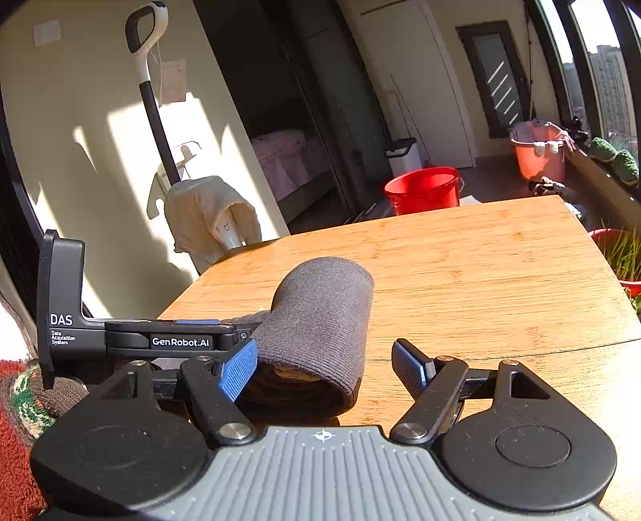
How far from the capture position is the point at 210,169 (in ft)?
2.88

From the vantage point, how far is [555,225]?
261mm

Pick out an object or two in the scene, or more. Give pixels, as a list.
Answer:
- potted plant (620, 256)
- roll (324, 304)

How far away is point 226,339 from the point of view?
173 mm

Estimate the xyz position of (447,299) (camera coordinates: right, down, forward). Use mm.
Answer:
(108, 25, 244)

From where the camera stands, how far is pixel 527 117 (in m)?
1.72

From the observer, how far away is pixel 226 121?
924 millimetres

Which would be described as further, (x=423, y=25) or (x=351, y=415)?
(x=423, y=25)

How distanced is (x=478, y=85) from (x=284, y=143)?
1.62 meters

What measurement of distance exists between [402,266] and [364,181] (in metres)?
1.75

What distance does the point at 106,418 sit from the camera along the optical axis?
0.162 feet

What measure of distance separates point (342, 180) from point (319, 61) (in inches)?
31.96

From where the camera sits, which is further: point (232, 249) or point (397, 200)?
point (397, 200)

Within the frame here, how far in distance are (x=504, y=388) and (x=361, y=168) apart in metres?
2.01

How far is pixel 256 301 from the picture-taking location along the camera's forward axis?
0.37 meters

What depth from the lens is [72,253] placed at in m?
0.14

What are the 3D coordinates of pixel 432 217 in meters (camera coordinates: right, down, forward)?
(0.150, -0.072, 0.388)

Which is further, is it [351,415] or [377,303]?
[377,303]
